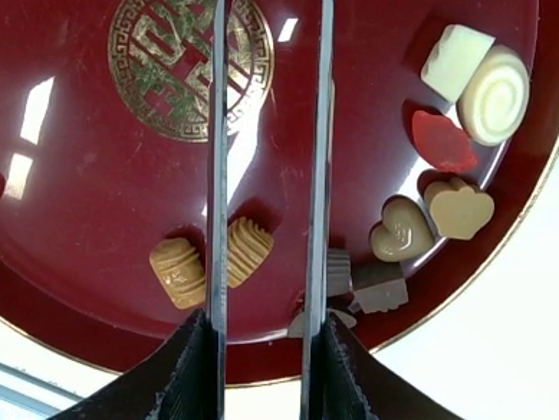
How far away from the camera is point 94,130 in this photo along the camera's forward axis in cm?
25.1

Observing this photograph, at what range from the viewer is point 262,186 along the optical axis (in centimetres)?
25.5

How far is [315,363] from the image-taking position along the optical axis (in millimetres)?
126

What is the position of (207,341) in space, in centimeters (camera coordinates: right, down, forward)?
(-1.6, 2.9, 12.1)

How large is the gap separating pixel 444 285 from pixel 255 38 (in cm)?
13.2

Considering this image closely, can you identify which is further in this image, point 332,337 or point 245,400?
point 245,400

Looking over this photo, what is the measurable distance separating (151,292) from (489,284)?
0.541 feet

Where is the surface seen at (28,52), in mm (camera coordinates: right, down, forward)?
(-107, -67, 242)

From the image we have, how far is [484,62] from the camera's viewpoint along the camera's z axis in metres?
0.217

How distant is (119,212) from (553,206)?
0.651ft

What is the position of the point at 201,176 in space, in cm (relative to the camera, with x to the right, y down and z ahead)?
(-3.5, -1.5, 25.5)

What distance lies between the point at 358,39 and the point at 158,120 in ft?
0.297

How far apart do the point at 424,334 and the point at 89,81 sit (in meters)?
0.197

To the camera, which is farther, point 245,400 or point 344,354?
point 245,400

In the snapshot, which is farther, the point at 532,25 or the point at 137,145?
the point at 137,145

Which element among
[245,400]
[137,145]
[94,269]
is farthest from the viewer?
[245,400]

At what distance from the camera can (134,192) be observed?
260mm

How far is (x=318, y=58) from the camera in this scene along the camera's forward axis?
23.5 centimetres

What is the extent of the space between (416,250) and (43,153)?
17.3 cm

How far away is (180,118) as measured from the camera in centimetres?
24.7

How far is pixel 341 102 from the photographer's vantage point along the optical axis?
241 mm

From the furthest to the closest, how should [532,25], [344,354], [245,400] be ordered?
[245,400], [532,25], [344,354]

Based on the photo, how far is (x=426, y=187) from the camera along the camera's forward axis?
24.9 centimetres
